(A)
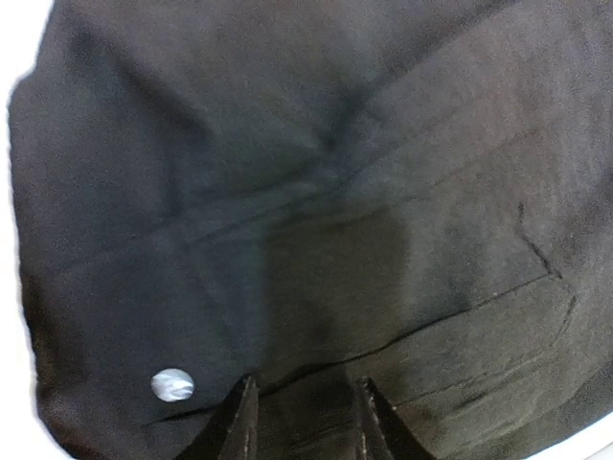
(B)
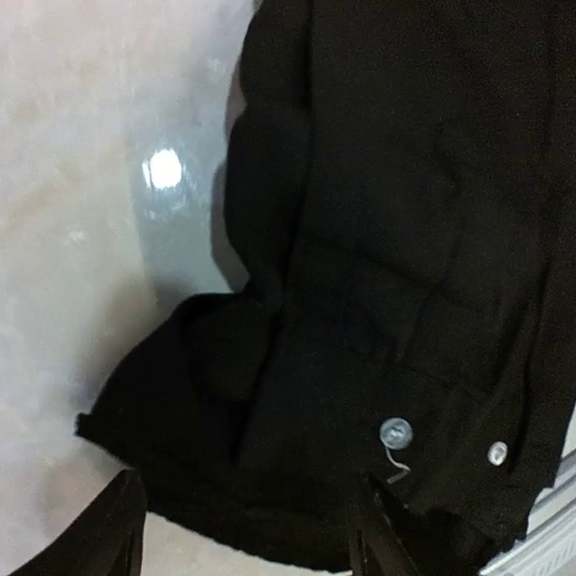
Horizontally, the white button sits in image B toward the right.
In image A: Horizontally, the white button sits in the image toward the left.
